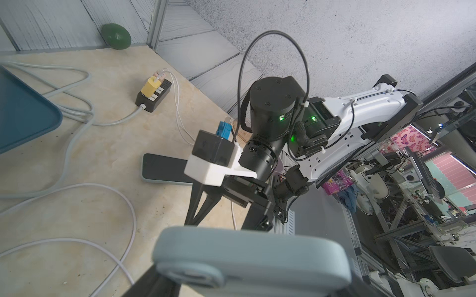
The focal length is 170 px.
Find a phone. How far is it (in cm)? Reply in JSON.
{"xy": [162, 169], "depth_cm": 40.0}
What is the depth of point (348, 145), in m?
0.454
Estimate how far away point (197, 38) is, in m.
0.683
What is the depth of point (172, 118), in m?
0.522
